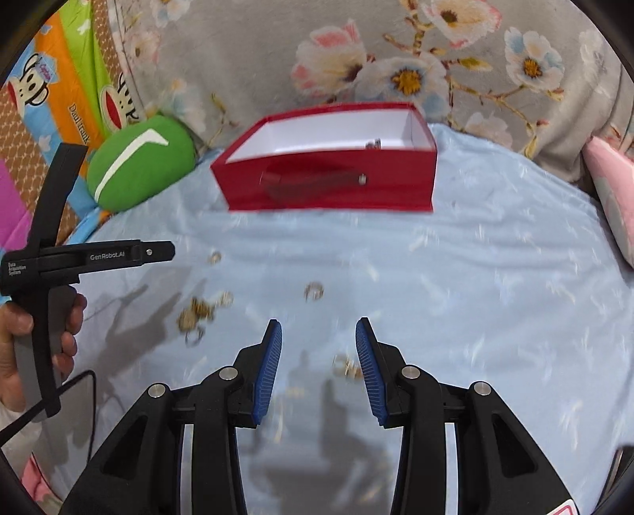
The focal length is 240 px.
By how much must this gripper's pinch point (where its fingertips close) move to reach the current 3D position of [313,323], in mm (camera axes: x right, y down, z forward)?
(-6, 14, 86)

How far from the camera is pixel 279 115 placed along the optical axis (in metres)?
0.46

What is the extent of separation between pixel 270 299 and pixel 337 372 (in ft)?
0.33

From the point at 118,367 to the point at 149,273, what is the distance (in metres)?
0.15

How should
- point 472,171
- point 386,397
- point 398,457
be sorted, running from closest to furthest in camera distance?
point 386,397 → point 398,457 → point 472,171

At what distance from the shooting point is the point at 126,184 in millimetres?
486

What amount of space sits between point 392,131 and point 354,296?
0.40 metres

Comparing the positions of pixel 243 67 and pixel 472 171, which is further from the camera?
pixel 243 67

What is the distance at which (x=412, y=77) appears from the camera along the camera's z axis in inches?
14.80

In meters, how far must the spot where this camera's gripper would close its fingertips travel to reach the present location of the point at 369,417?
0.08

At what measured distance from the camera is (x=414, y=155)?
0.26 metres

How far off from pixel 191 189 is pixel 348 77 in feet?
1.41

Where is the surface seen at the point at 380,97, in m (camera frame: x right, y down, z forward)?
(0.139, -0.380, 0.446)

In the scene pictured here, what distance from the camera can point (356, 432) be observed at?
0.464ft

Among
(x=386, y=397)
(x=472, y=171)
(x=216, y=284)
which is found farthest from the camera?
(x=472, y=171)

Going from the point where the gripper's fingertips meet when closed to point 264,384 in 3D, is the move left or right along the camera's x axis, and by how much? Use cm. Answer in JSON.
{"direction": "left", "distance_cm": 2.0}

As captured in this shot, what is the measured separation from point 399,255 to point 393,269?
0.078 feet

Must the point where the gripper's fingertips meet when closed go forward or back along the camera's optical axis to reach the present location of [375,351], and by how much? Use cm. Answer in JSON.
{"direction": "back", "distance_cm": 3.8}

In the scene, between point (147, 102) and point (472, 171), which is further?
point (147, 102)

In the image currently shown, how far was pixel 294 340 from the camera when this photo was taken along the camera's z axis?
204 millimetres

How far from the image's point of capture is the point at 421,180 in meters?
0.28

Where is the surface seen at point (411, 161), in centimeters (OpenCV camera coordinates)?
(11.2, -12.6, 26.3)

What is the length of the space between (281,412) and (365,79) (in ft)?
1.94

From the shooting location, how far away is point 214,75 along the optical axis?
437mm

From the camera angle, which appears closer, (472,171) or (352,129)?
(472,171)

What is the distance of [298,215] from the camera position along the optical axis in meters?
0.34

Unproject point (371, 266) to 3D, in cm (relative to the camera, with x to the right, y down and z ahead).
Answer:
(5.7, 0.0, 25.6)
